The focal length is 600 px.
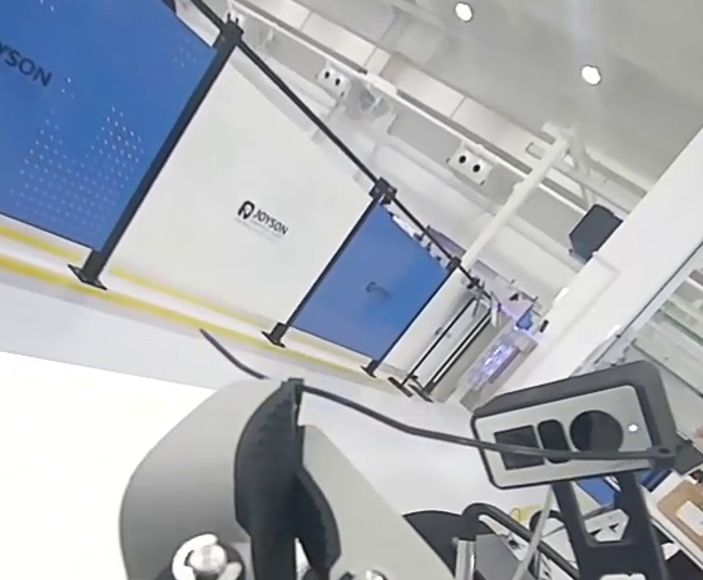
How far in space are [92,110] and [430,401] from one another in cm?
361.7

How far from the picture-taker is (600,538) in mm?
238

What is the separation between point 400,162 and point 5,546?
235.00 inches

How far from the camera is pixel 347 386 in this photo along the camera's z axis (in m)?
4.036

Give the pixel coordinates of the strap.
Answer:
(391, 419)

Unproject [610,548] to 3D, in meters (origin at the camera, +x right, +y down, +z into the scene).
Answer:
(0.103, 0.100, 0.229)

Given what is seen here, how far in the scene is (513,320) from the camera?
200.95 inches

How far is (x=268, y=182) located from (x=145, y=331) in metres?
0.964

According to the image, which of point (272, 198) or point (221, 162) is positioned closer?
point (221, 162)

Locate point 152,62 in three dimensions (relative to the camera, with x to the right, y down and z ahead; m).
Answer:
(-0.742, -0.839, 2.371)

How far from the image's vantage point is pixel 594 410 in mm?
219

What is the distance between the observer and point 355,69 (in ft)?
19.827

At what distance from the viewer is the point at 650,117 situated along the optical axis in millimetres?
5343

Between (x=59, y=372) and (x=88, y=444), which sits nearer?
(x=88, y=444)

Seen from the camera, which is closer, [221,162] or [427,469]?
[221,162]

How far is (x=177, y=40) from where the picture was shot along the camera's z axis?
94.36 inches

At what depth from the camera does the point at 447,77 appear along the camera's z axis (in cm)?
600.0

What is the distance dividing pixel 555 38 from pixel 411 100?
125.8 centimetres
